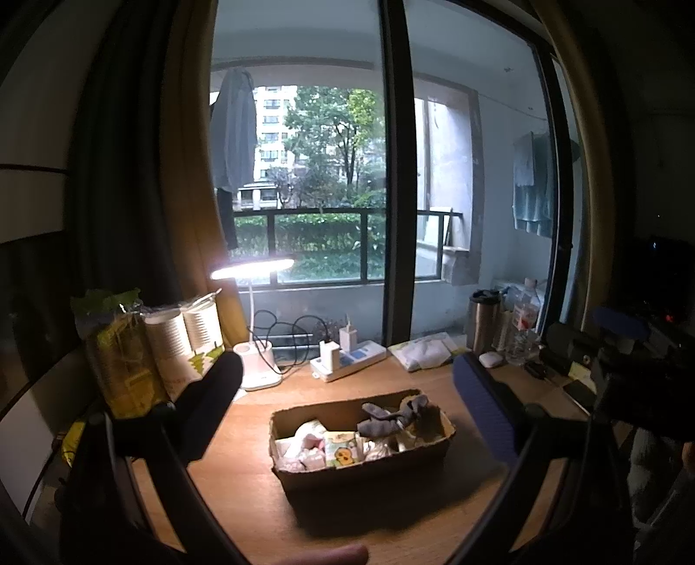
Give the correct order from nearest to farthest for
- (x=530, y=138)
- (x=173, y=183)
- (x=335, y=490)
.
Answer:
1. (x=335, y=490)
2. (x=173, y=183)
3. (x=530, y=138)

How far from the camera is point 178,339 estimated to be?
0.376 metres

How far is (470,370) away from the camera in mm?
95

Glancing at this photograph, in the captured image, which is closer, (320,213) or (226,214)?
(226,214)

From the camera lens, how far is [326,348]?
574 mm

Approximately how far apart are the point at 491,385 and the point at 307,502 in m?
0.344

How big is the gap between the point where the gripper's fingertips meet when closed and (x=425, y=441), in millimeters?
328

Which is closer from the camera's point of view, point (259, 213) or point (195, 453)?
point (195, 453)

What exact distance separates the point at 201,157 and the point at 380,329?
746mm

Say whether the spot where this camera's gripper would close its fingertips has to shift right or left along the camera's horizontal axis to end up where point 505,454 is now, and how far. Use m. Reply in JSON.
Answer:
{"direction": "right", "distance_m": 0.053}

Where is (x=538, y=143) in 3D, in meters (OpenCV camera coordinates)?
(1.360, -0.963, 1.312)

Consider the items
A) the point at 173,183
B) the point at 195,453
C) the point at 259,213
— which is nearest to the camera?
the point at 195,453

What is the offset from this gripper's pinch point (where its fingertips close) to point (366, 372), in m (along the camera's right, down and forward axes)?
(0.052, 0.186, 0.480)

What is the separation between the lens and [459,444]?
0.362 meters

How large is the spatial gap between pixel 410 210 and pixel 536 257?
1556 millimetres

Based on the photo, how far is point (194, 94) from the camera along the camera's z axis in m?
0.371

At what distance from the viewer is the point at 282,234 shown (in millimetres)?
731

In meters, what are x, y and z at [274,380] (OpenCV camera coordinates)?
(-0.158, 0.225, 0.551)

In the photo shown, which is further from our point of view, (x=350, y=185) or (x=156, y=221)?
(x=350, y=185)

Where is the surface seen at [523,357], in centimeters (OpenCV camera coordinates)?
(46.1, 19.9, 55.7)

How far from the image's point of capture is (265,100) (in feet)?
2.007

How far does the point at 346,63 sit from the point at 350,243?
588mm

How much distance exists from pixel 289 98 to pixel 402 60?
0.367 meters

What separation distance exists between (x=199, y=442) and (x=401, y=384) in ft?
1.806

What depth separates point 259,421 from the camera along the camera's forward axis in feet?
1.418

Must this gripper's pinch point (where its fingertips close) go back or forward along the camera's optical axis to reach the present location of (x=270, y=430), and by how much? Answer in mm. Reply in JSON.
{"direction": "forward", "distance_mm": 202}

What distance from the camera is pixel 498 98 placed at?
0.996 metres
